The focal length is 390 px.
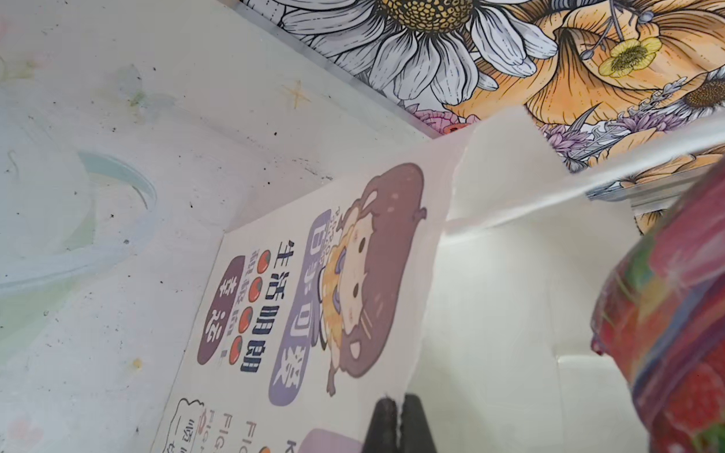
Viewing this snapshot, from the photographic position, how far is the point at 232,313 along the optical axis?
255 mm

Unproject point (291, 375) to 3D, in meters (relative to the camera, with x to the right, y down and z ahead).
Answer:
(-0.028, 0.058, 0.170)

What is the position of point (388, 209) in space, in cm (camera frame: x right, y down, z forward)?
(1.0, -0.7, 14.5)

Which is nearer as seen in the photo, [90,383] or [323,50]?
[90,383]

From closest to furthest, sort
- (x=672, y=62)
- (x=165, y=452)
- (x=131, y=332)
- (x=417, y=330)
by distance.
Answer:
(x=417, y=330) → (x=165, y=452) → (x=131, y=332) → (x=672, y=62)

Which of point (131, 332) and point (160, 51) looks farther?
point (160, 51)

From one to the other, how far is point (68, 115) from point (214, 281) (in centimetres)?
14.6

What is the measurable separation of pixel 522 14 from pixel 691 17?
6.92 inches

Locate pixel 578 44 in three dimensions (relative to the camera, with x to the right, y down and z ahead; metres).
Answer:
(0.255, -0.201, 0.423)

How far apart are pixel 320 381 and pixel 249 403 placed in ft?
0.208

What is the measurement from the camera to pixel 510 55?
45.3 cm

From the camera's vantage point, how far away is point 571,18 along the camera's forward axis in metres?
0.397

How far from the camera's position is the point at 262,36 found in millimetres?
390

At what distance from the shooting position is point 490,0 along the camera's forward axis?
1.282 ft

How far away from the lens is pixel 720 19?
36.3 centimetres

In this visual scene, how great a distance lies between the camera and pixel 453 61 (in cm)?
47.5

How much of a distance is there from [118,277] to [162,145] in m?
0.098

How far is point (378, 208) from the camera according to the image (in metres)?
0.151

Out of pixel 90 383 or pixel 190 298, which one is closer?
pixel 90 383

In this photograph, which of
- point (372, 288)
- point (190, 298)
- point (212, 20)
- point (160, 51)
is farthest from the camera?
point (212, 20)

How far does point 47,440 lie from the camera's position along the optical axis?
9.92 inches
